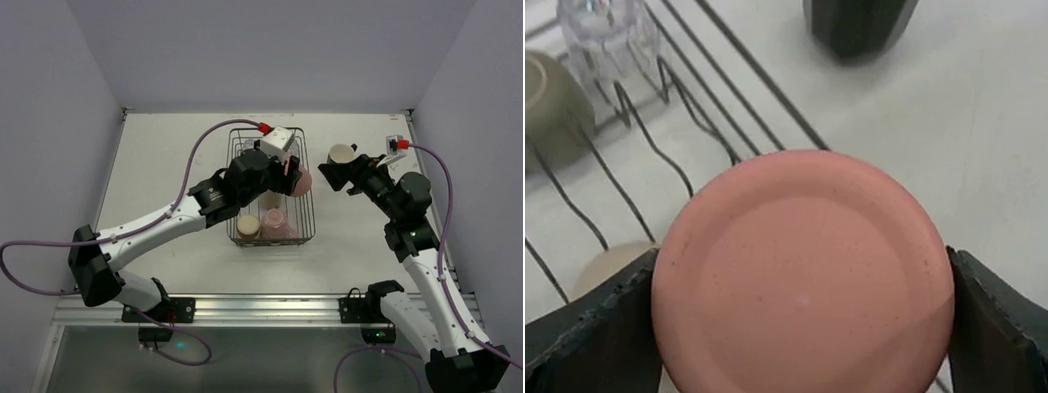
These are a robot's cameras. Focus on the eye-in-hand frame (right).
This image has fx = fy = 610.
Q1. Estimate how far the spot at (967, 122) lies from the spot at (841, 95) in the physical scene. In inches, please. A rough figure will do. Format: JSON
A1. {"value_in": 4}

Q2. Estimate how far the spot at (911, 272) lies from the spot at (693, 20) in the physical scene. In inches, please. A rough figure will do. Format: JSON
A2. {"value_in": 16}

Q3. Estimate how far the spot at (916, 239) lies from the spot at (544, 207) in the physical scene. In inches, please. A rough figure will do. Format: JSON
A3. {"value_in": 14}

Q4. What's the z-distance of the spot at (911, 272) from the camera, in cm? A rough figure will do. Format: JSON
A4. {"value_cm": 12}

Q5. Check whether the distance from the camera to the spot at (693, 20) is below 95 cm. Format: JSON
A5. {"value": true}

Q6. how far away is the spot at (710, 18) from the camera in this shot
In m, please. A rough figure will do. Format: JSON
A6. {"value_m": 0.47}

